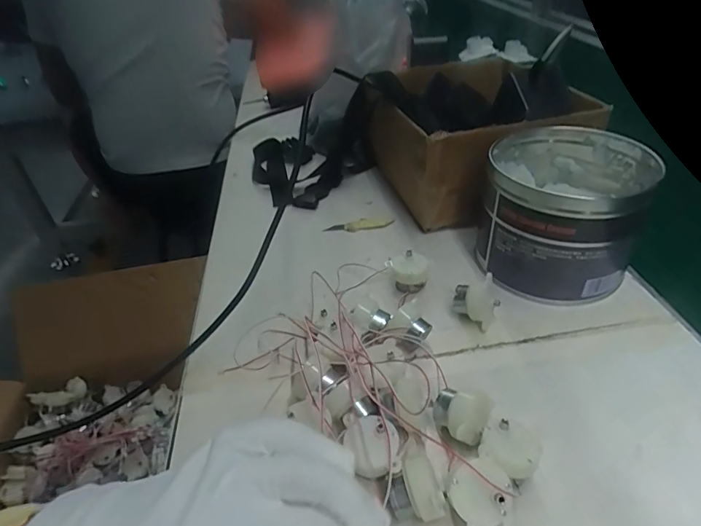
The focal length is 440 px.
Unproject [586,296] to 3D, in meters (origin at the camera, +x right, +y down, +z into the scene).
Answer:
(0.193, 0.028, 0.360)

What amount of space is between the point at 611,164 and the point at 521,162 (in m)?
0.075

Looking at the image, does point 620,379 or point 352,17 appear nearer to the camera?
point 620,379

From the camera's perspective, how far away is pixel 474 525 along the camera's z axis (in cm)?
22.5

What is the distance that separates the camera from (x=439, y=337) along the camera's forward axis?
0.344 m

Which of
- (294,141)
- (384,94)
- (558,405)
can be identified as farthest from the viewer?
(294,141)

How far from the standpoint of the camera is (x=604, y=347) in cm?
33.0

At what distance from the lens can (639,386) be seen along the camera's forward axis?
302mm

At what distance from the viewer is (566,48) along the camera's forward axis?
701 millimetres

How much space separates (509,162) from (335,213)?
0.616 ft

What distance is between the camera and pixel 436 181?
422mm

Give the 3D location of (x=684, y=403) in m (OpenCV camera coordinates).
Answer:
(0.219, 0.092, 0.289)

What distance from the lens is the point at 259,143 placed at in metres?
0.621

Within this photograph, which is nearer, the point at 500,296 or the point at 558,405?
the point at 558,405

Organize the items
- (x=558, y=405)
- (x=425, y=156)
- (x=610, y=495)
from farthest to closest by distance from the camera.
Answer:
(x=425, y=156) > (x=558, y=405) > (x=610, y=495)

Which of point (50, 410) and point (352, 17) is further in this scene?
point (50, 410)

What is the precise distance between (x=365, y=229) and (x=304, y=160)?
0.625ft

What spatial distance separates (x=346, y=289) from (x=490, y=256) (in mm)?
131

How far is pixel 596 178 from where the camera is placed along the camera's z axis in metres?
0.411

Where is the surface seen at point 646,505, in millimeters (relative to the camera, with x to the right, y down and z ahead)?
(162, 133, 241)

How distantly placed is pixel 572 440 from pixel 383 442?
12.0 cm

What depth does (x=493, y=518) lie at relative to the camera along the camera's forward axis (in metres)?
0.226

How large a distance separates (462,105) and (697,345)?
1.036 feet
